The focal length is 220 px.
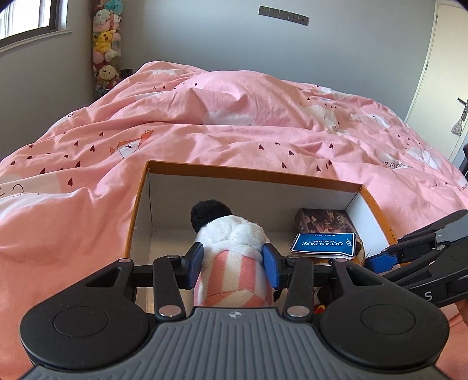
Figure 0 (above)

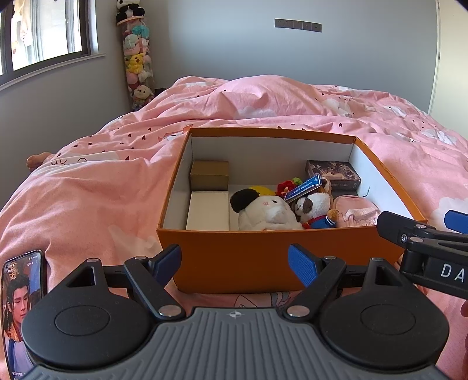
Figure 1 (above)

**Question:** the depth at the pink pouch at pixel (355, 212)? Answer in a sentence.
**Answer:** It's 26.3 centimeters away.

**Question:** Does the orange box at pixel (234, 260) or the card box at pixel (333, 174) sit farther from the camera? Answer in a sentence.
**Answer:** The card box is further.

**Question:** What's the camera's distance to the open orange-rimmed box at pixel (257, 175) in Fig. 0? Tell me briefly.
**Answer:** 24.5 centimeters from the camera.

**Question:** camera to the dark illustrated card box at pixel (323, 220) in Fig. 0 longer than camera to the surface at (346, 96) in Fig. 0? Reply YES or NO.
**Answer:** NO.

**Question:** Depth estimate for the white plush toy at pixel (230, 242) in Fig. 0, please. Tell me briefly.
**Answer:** Maybe 14.0 centimeters.

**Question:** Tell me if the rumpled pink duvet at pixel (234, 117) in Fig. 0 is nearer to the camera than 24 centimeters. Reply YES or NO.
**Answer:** NO.

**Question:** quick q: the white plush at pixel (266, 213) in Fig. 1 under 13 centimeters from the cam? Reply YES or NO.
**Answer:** NO.

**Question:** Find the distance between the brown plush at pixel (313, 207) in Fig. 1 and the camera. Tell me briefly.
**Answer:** Maybe 26.8 centimeters.

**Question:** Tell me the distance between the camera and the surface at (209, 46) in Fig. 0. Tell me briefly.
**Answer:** Close to 152.3 centimeters.

